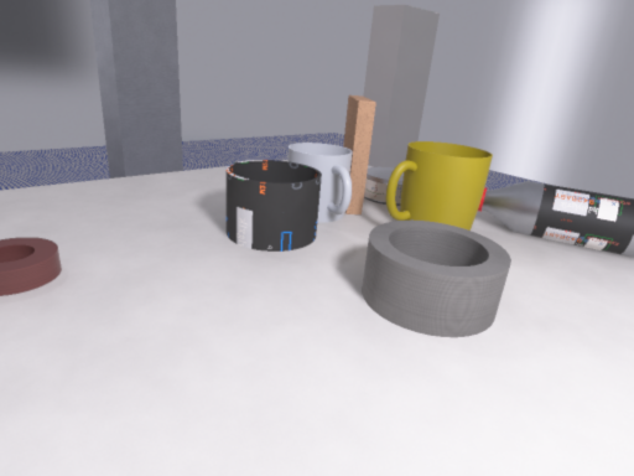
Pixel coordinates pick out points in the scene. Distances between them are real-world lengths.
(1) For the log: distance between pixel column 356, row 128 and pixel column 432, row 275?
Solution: 254 millimetres.
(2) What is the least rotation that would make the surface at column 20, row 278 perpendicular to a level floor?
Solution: 0 degrees.
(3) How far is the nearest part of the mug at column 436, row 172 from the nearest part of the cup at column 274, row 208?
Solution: 70 millimetres.
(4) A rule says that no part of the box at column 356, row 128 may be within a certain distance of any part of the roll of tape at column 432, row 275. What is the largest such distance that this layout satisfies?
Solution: 145 millimetres.
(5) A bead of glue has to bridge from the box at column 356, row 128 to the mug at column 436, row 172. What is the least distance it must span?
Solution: 44 millimetres.
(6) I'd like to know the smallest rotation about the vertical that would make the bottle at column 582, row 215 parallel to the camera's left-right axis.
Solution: 25 degrees.
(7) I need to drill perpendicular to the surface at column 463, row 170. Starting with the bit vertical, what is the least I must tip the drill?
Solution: 89 degrees.
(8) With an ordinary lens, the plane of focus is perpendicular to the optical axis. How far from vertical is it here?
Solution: 23 degrees.
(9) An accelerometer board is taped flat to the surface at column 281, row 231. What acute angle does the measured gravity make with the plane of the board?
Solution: 0 degrees.
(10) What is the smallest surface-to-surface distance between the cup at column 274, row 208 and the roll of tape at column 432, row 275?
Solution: 79 millimetres.
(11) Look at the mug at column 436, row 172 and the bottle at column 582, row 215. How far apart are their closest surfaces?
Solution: 17 millimetres.
